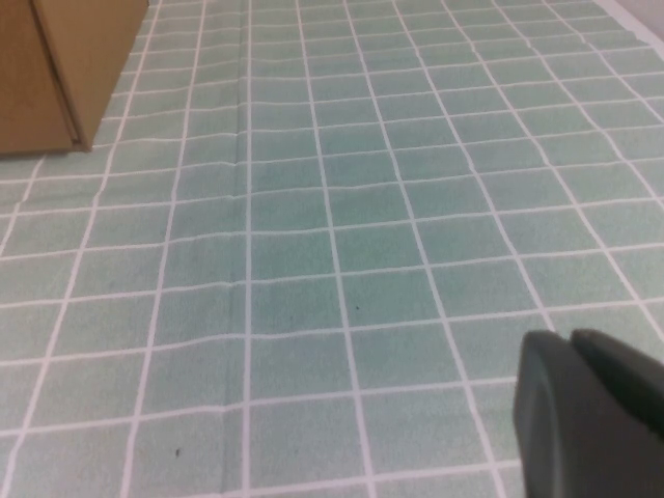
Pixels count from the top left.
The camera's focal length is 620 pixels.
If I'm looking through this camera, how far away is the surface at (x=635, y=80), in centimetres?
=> 48.0 centimetres.
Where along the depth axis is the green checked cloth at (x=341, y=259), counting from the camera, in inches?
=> 13.4 inches.
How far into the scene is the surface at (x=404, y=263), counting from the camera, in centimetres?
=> 33.6 centimetres.
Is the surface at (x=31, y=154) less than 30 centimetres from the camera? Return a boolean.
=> False
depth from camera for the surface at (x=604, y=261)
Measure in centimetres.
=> 33.1 centimetres.
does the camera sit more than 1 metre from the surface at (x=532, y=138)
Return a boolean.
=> False
